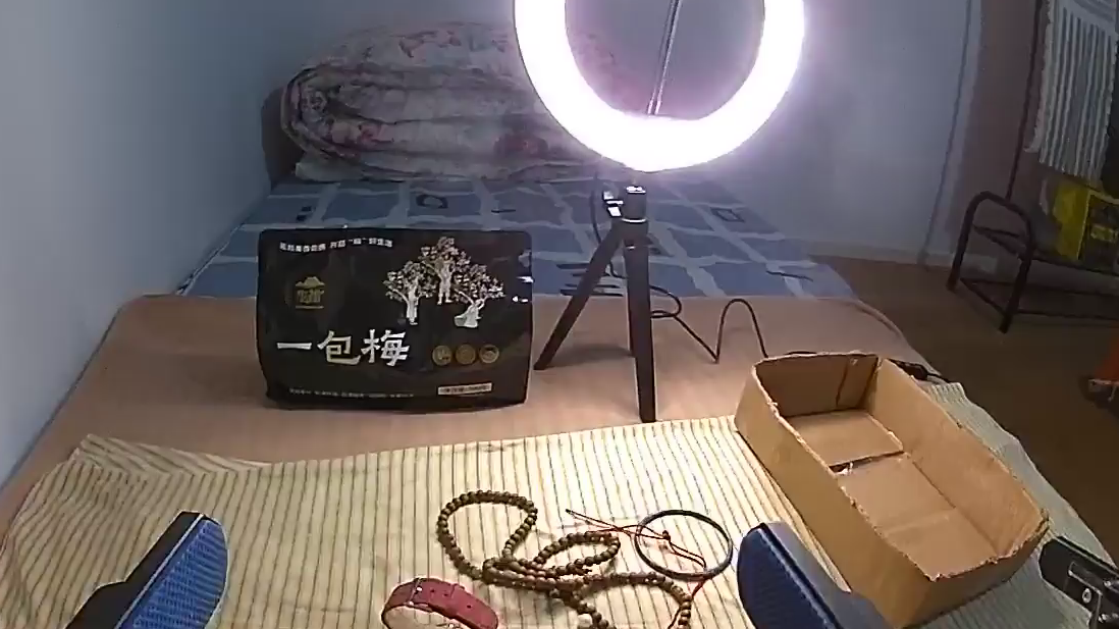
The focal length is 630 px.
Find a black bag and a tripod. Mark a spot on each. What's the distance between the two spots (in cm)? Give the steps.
Black bag: pixel (370, 315), depth ≈ 51.4 cm
Tripod: pixel (625, 205), depth ≈ 50.4 cm
Difference in the image plane ≈ 23.0 cm
Depth difference = 51.4 - 50.4 = 1.0 cm
Distance = sqrt(difference in the image plane^2 + depth difference^2) = sqrt(23.0^2 + 1.0^2) = 23.0 cm
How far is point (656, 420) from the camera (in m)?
0.539
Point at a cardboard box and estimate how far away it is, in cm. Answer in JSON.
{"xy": [913, 509], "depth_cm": 40.8}
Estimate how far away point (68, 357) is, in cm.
53.1
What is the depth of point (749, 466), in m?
0.470
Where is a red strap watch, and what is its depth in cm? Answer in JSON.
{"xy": [437, 619], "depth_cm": 32.3}
